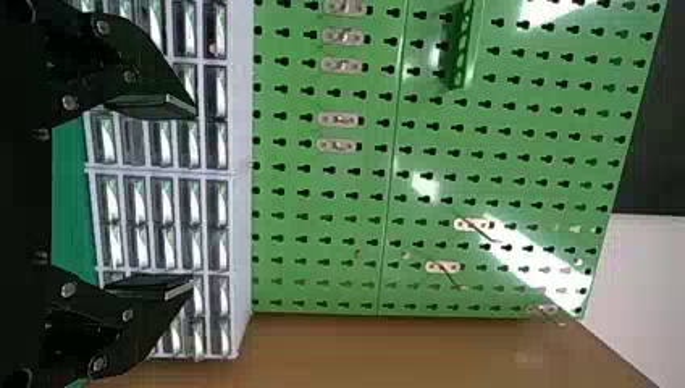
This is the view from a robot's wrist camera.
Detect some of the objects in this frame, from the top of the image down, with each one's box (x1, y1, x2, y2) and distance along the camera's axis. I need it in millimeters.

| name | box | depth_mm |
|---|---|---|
| green metal pegboard | [254, 0, 666, 317] | 789 |
| white drawer organizer | [76, 0, 254, 359] | 597 |
| small metal bracket | [321, 27, 365, 45] | 721 |
| small metal bracket | [321, 57, 364, 74] | 731 |
| small metal bracket | [317, 112, 364, 128] | 758 |
| small metal bracket | [317, 139, 357, 154] | 786 |
| small metal bracket | [454, 218, 496, 231] | 836 |
| small metal bracket | [425, 260, 462, 273] | 861 |

